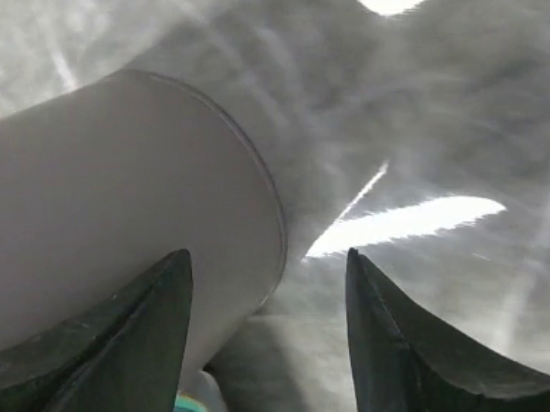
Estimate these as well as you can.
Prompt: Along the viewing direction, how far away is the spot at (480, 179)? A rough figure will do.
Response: Around 15 centimetres

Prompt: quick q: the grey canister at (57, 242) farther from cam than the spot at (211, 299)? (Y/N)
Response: N

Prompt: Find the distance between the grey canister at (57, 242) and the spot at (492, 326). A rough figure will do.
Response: Around 13 centimetres

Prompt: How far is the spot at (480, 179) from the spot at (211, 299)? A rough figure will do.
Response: Around 8 centimetres

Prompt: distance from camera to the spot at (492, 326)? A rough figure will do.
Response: Around 17 centimetres

